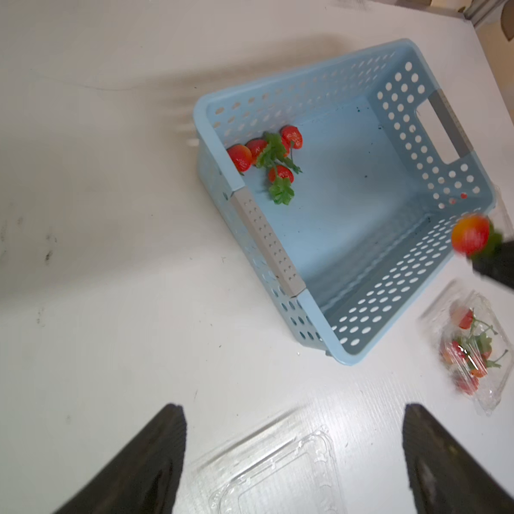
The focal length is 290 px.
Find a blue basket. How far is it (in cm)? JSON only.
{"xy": [345, 252], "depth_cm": 32.7}
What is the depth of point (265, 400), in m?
0.25
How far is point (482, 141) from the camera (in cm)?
51.6
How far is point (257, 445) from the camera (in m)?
0.24
